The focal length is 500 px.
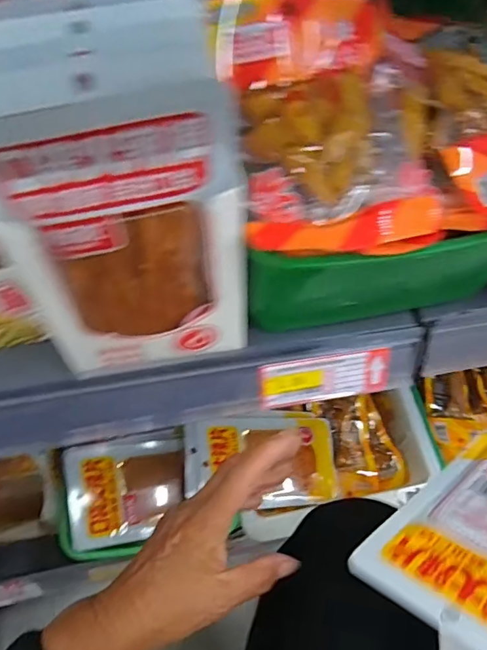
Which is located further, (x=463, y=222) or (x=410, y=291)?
(x=410, y=291)

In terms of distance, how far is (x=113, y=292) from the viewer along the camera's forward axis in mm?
269

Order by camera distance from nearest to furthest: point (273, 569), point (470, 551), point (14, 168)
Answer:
point (14, 168) → point (470, 551) → point (273, 569)

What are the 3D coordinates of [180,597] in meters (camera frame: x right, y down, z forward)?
(-0.037, 0.161, 0.272)

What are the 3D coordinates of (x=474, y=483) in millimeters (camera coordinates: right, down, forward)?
(144, 99, 294)

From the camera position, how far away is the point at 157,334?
30.3cm

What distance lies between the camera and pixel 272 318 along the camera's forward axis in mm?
349

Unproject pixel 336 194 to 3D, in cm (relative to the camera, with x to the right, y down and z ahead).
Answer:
(4.8, -6.5, 26.7)

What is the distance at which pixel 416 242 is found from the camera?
0.861 ft

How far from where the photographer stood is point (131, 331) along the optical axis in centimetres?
29.5

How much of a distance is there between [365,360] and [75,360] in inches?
7.81

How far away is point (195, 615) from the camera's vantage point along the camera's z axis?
0.896ft

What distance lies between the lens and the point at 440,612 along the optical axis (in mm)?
213

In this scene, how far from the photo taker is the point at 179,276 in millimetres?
272

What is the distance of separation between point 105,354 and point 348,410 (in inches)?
16.09

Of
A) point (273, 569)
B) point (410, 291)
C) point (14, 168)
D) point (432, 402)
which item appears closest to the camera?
point (14, 168)

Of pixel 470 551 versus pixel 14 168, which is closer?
pixel 14 168

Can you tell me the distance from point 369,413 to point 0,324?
18.41 inches

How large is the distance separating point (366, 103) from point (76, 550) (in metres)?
0.50

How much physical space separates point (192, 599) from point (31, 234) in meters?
0.21

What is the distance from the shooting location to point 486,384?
0.69m

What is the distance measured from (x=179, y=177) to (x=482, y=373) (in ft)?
1.97

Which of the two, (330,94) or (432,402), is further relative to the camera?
(432,402)
